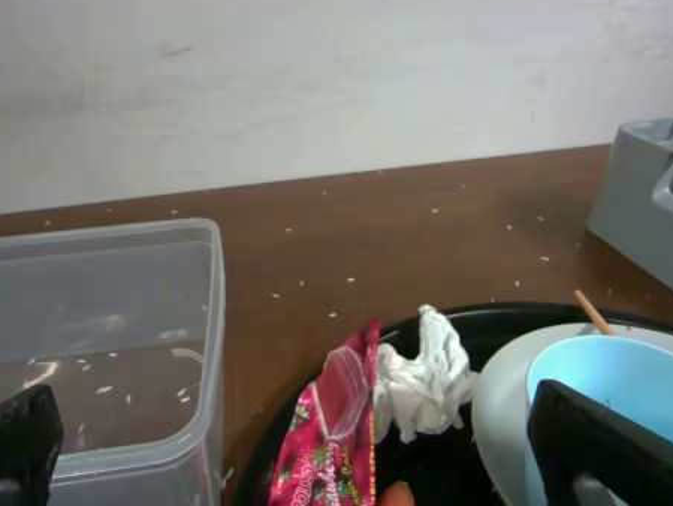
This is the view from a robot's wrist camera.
1. The light-blue cup within 8.6 centimetres of the fingers' ends?
no
